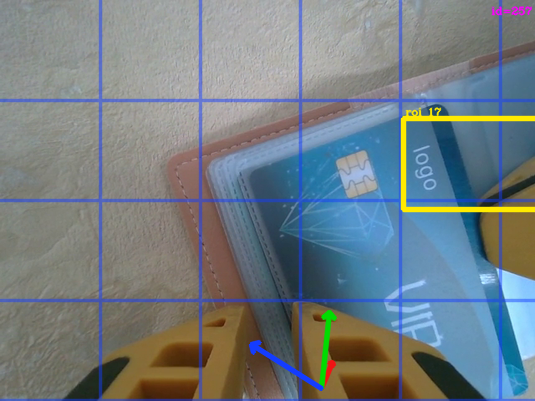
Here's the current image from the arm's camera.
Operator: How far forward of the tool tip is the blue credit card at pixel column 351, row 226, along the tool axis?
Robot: 1.0 cm
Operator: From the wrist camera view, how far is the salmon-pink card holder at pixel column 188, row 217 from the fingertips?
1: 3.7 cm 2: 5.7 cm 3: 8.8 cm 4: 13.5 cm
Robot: 1
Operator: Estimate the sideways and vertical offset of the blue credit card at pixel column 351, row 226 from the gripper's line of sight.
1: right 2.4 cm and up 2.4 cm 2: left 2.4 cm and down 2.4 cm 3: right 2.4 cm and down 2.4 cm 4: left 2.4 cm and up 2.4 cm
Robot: 1
